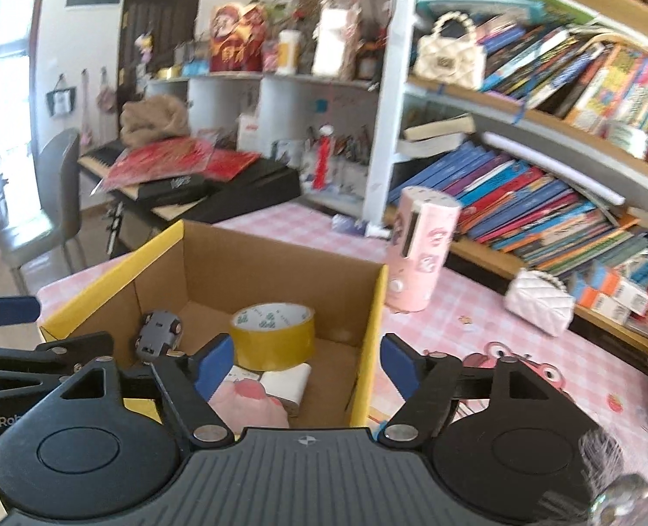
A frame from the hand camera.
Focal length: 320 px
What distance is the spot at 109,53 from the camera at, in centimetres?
162.6
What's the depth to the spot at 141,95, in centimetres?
164.7
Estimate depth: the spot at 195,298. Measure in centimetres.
39.2
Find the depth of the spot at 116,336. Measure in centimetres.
25.5
